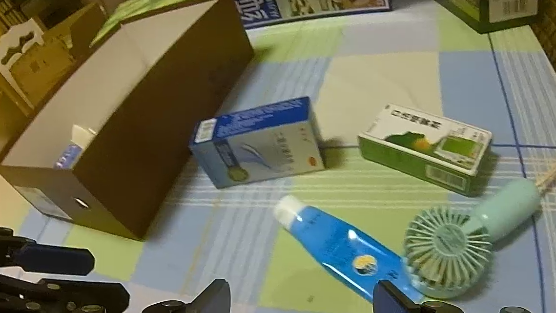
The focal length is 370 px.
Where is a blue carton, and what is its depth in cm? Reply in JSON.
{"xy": [271, 140], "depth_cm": 33.5}
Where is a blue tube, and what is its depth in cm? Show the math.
Position in the image: (344, 250)
Endpoints: (334, 276), (364, 233)
Span in pixels = sqrt((364 - 334)**2 + (276 - 233)**2) = 52 px
True span ~ 4.2 cm
Depth = focal length * true span / span in pixels = 370 * 4.2 / 52 = 29.9 cm
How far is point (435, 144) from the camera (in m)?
0.305
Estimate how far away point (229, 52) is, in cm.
48.3
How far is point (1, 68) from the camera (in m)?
1.076
